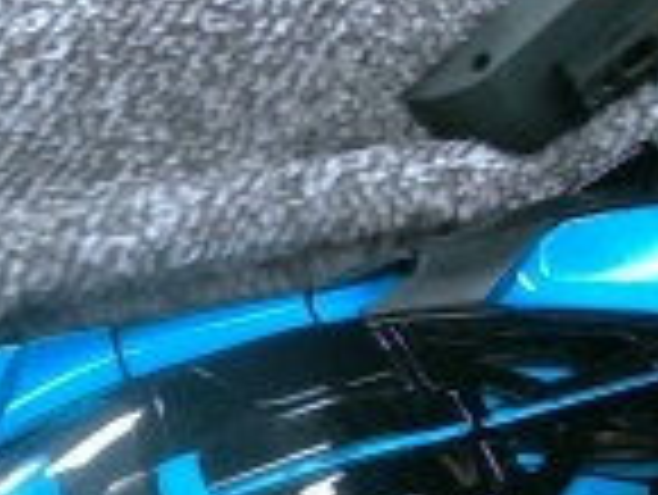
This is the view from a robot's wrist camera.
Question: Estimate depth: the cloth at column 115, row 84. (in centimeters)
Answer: Its depth is about 12.2 cm.

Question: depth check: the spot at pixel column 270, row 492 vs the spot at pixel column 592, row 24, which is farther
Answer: The spot at pixel column 592, row 24 is the more distant one.

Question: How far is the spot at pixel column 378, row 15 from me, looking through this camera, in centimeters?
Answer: I'd say 13.7 cm.

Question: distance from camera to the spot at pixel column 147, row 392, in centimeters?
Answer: The spot at pixel column 147, row 392 sits about 10.4 cm away.

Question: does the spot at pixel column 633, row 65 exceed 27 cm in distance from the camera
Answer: Nope.

